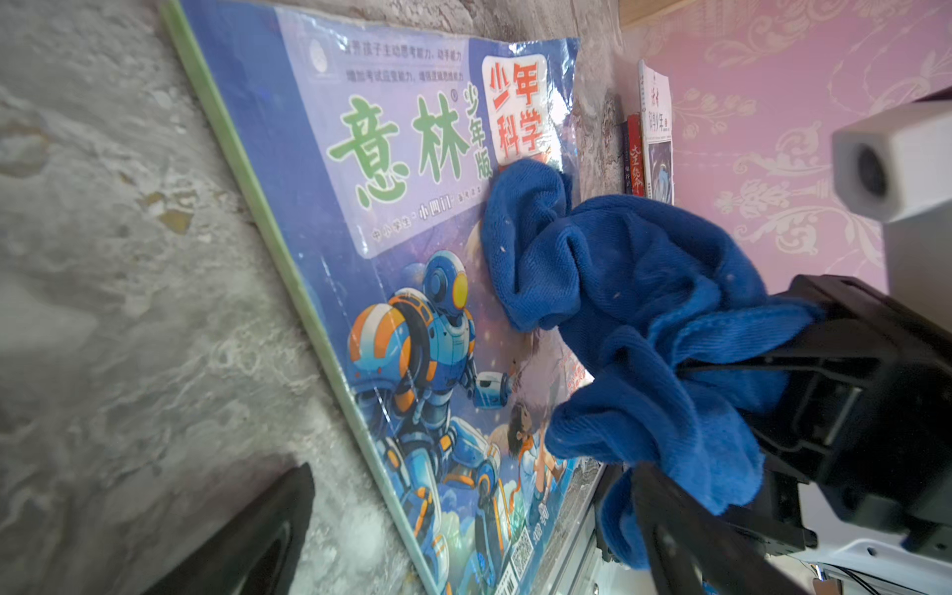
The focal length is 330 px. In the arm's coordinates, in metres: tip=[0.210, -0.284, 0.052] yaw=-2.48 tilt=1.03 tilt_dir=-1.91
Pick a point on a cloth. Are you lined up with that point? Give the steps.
Cloth: at (646, 286)
Going straight down, the gripper lands at: (387, 448)
Gap right in the picture ≈ 0.102 m
Gap up in the picture ≈ 0.054 m
Picture right, in the arm's axes = (cos(yaw), sin(yaw)) = (cos(-2.48), sin(-2.48)) = (-0.789, -0.614)
Picture up, in the arm's axes = (-sin(yaw), cos(yaw)) = (0.614, -0.789)
Move = gap right × picture right + gap up × picture up = 0.102 × (-0.789, -0.614) + 0.054 × (0.614, -0.789) = (-0.047, -0.105) m
Target = tip + move = (0.210, -0.284) + (-0.047, -0.105) = (0.163, -0.389) m
Distance to move = √((-0.047)² + (-0.105)²) = 0.115 m
Lined up (within 0.02 m)? 0.115 ≥ 0.02, so no
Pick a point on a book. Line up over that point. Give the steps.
Book: at (372, 122)
Going straight down, the gripper lands at: (387, 448)
Gap right in the picture ≈ -0.009 m
Gap up in the picture ≈ 0.102 m
Picture right, in the arm's axes = (cos(yaw), sin(yaw)) = (cos(-2.48), sin(-2.48)) = (-0.789, -0.614)
Picture up, in the arm's axes = (-sin(yaw), cos(yaw)) = (0.614, -0.789)
Move = gap right × picture right + gap up × picture up = -0.009 × (-0.789, -0.614) + 0.102 × (0.614, -0.789) = (0.070, -0.075) m
Target = tip + move = (0.210, -0.284) + (0.070, -0.075) = (0.280, -0.359) m
Distance to move = √(0.070² + (-0.075)²) = 0.103 m
Lined up before moving (within 0.02 m)? 0.103 ≥ 0.02, so no
